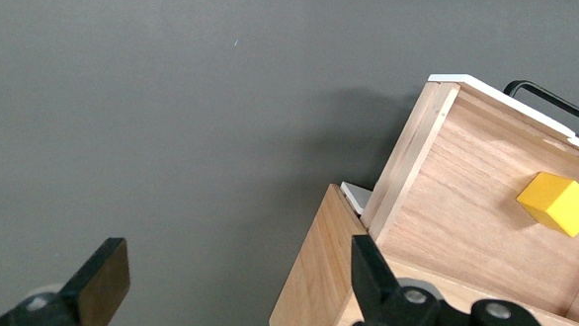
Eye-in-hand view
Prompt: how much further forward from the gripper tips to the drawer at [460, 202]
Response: It's 31.3 centimetres.

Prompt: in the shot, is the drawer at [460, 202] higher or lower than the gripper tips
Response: In the shot, the drawer at [460, 202] appears higher than the gripper tips.

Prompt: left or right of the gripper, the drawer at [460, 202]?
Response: For the drawer at [460, 202], it's right.

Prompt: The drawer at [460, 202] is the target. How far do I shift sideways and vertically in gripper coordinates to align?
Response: Move 25.7 centimetres right and 7.3 centimetres down.

